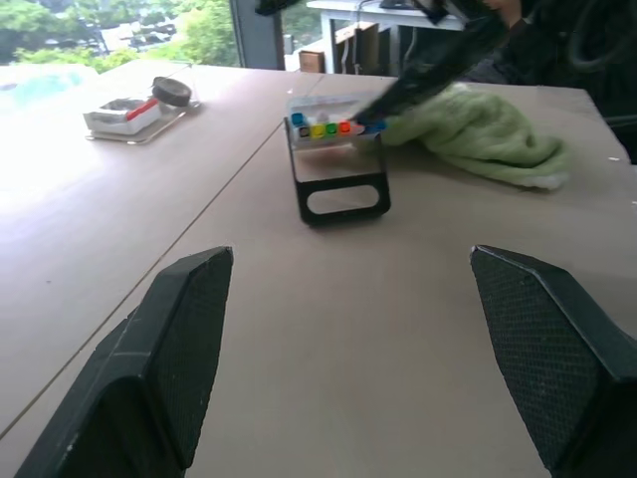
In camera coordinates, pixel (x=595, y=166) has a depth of 0.38 m.
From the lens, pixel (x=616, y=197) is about 0.34 m away.
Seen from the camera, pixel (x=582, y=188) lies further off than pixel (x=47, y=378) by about 0.13 m.
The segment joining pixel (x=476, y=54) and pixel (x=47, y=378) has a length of 0.29 m.
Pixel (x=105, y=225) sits 0.33 m from the camera.
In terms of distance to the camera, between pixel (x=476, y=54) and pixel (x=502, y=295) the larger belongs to pixel (x=476, y=54).
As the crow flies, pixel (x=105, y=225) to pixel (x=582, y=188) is 0.42 m.
